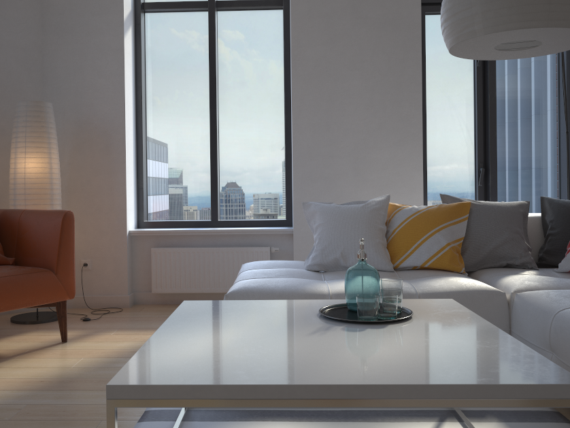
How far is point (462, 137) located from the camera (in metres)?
5.13

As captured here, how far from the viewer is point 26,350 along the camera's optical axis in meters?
3.43

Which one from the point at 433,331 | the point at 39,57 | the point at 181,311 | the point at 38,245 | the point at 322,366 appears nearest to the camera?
the point at 322,366

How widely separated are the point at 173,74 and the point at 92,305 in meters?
2.03

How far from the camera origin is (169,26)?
5.08 m

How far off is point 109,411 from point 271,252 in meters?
3.40

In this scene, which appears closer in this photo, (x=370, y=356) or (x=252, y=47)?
(x=370, y=356)

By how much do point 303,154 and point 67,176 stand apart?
1.85 metres

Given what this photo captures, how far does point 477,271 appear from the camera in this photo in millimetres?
3480

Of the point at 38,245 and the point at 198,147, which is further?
the point at 198,147

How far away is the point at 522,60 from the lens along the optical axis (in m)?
5.10

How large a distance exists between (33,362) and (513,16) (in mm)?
2807

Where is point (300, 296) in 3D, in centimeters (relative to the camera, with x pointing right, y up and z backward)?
(7, -39, -287)

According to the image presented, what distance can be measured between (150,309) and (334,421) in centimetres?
259

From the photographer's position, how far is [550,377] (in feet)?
4.70

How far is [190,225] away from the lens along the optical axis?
16.5ft

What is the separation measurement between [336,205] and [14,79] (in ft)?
8.80

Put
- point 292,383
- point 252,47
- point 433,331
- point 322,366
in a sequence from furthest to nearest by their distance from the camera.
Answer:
point 252,47 → point 433,331 → point 322,366 → point 292,383

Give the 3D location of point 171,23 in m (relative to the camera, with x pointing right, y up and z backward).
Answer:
(-0.97, 1.63, -5.08)

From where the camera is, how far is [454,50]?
2516mm

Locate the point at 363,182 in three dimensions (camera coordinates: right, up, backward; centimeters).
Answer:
(60, 25, -467)

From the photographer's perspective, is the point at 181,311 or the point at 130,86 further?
the point at 130,86

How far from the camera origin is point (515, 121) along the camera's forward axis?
512cm
